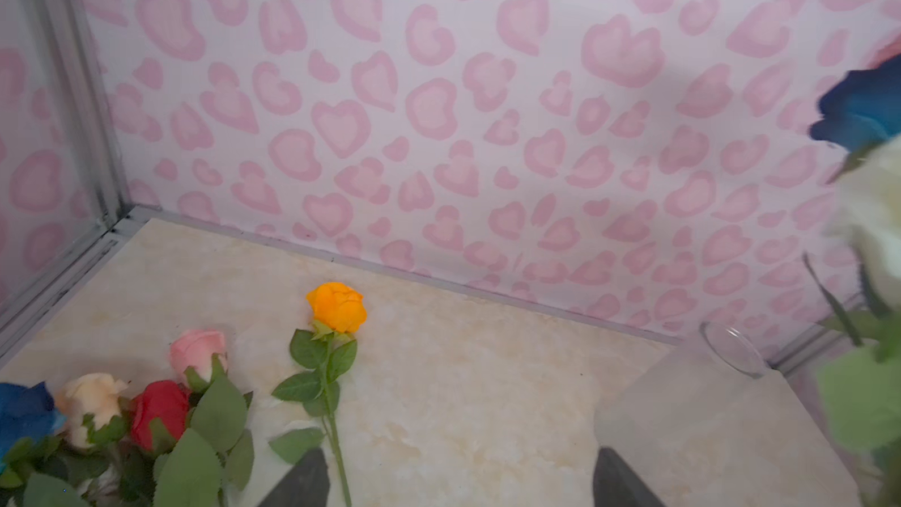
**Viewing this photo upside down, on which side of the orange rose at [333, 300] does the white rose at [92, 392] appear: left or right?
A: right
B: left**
A: right

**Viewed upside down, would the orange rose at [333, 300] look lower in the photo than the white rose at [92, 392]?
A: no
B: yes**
B: yes

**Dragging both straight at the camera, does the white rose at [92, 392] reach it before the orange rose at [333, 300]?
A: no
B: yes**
B: yes

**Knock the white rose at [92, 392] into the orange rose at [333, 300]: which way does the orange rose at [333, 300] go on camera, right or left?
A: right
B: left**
A: right

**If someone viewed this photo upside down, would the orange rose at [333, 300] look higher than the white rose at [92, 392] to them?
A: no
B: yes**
A: no

